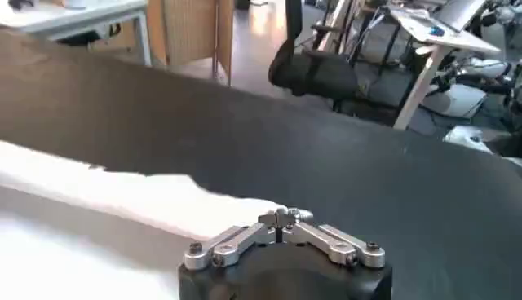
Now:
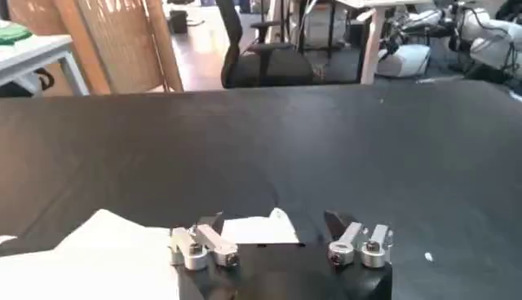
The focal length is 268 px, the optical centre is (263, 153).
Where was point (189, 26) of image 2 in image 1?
[252, 4]
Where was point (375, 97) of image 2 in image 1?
[400, 145]
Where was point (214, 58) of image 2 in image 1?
[268, 45]
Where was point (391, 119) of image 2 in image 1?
[407, 170]
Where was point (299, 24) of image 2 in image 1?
[359, 37]
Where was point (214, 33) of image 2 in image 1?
[274, 17]
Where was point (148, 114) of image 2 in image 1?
[202, 102]
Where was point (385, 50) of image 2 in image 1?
[436, 86]
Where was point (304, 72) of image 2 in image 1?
[349, 87]
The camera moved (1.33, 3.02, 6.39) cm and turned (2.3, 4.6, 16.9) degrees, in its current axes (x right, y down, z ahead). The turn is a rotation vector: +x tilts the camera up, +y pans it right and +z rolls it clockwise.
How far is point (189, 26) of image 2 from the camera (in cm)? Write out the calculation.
Match in image 1: (252, 4)
Lens distortion: small
Corrected for the turn = (252, 4) rotated by (-2.3, -4.6, -16.9) degrees = (190, 28)
Shift in y = 28 - 26 = 2 px, too small to triangulate
Estimated depth ~ 501.7 cm
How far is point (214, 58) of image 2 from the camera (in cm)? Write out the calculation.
Match in image 1: (268, 45)
Lens distortion: small
Corrected for the turn = (268, 45) rotated by (-2.3, -4.6, -16.9) degrees = (217, 63)
Shift in y = 63 - 58 = 5 px, too small to triangulate
Estimated depth ~ 352.2 cm
